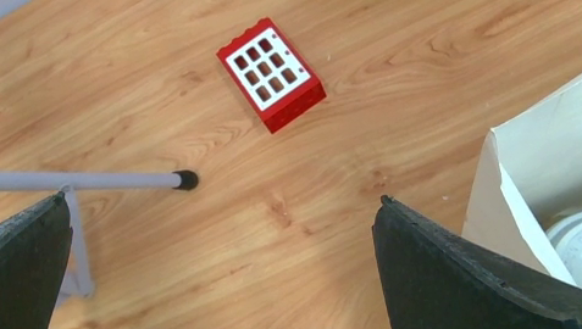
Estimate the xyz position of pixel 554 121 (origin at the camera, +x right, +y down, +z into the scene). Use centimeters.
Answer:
(9.8, -1.7, 21.1)

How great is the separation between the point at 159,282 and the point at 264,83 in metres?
0.210

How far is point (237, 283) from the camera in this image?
0.468m

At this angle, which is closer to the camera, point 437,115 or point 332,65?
point 437,115

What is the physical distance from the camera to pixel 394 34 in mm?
512

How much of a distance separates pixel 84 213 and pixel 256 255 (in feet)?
0.642

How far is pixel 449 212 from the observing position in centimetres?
44.5

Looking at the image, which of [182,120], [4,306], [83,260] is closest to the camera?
[4,306]

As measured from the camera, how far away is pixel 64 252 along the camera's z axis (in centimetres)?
13.6

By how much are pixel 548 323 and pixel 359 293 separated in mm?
375

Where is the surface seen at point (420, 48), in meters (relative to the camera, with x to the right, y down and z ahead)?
(0.118, -0.108, 0.501)

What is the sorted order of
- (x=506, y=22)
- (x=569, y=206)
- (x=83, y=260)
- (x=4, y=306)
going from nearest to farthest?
(x=4, y=306), (x=569, y=206), (x=83, y=260), (x=506, y=22)

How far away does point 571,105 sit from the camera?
8.14 inches

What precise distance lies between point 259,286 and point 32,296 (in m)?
0.358

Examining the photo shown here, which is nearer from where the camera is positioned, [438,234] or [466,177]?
[438,234]

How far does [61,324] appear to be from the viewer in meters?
0.496

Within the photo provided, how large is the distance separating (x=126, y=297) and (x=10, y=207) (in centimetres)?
19.1

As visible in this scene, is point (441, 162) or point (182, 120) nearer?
point (441, 162)

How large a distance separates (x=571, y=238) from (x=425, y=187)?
0.159m

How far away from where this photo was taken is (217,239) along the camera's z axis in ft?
1.596

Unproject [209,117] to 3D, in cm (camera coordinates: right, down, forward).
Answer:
(-8.5, -4.8, 53.4)

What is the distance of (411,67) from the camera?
1.630 ft

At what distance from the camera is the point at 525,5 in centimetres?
49.0
